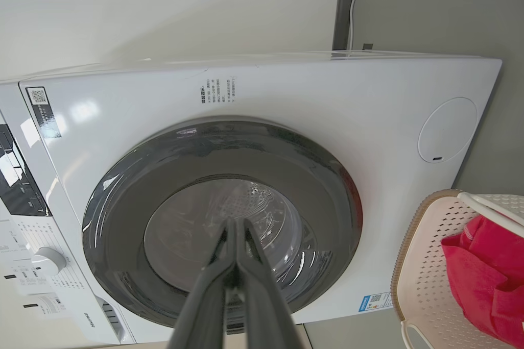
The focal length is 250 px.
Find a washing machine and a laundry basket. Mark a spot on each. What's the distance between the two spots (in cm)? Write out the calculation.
Washing machine: at (305, 142), depth ≈ 32.7 cm
Laundry basket: at (430, 313), depth ≈ 43.4 cm
Offset in the image plane ≈ 38.4 cm
Depth offset = 43.4 - 32.7 = 10.7 cm
Straight-line distance = √(offset in the image plane² + depth offset²) = √(38.4² + 10.7²) = 39.9 cm
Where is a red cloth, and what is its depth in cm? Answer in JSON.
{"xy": [502, 271], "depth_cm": 32.6}
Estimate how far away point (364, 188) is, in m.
0.416
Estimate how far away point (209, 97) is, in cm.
33.0
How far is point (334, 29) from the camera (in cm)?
69.1
